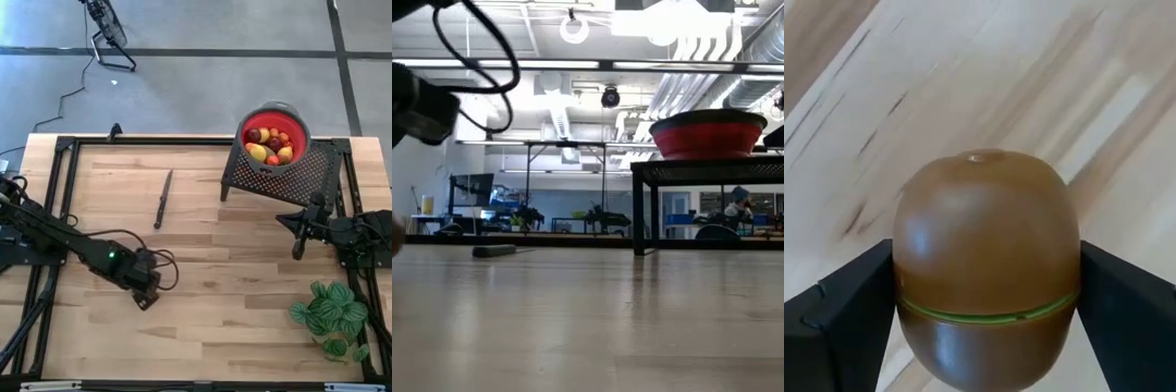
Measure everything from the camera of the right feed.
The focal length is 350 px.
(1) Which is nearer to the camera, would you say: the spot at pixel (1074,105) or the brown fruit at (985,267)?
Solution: the brown fruit at (985,267)
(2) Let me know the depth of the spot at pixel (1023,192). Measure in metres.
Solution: 0.082 m
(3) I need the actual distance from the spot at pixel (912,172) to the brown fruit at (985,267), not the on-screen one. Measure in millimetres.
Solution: 52 mm
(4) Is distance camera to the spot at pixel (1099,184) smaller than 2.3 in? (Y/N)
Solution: N
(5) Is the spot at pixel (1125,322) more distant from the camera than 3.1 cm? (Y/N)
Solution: Y
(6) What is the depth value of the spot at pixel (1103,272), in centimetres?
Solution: 8.3 cm
